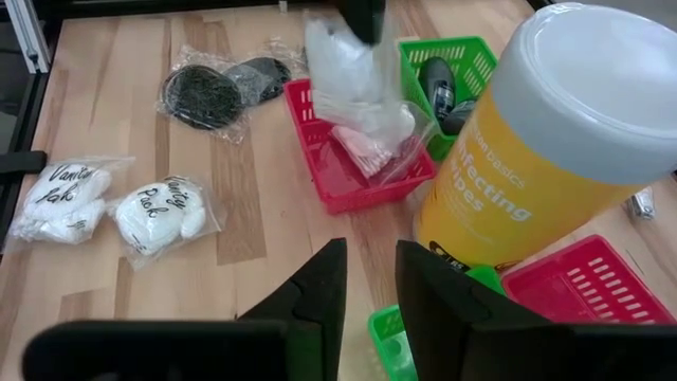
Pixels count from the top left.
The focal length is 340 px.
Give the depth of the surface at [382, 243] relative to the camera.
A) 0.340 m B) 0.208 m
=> A
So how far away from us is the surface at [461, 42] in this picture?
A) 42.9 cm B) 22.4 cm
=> A
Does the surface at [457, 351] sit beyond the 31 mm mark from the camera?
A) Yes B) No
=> A
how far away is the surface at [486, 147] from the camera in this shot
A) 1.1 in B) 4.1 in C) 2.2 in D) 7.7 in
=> D
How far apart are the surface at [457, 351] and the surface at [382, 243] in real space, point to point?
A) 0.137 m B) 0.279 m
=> B
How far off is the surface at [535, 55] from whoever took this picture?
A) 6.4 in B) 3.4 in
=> A
